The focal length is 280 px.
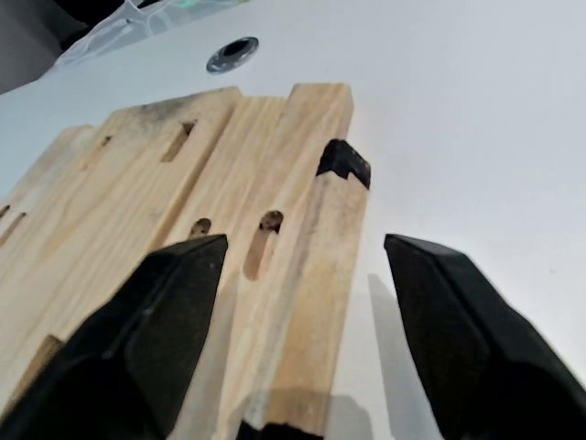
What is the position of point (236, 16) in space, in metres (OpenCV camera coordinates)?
(-0.073, -0.268, 0.341)

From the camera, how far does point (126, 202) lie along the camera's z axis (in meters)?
0.157

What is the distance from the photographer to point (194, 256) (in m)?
0.077

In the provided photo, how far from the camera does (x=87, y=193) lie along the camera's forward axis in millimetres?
176

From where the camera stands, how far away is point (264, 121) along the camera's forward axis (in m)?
0.159

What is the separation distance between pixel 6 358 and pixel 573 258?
23.1cm

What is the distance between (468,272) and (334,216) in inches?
2.28

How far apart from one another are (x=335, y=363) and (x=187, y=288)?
5.8cm

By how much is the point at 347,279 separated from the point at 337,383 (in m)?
0.037

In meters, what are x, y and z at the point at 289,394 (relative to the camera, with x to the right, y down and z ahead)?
(-0.002, 0.049, 0.085)

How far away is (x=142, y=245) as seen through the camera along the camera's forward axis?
13.4cm

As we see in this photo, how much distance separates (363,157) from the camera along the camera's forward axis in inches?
5.85

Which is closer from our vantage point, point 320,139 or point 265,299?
point 265,299

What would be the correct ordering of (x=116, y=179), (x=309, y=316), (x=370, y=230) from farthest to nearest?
1. (x=116, y=179)
2. (x=370, y=230)
3. (x=309, y=316)

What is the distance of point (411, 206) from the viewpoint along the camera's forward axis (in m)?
0.124

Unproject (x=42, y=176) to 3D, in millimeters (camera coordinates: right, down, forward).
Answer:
(-201, -46, 219)

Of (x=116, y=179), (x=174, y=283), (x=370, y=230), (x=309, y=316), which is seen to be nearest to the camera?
(x=174, y=283)

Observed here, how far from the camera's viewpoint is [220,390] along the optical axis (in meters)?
0.093

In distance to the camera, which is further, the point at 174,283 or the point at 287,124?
the point at 287,124

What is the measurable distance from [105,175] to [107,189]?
17mm

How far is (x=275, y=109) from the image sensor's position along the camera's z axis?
0.162m

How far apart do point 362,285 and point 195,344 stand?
0.066 metres
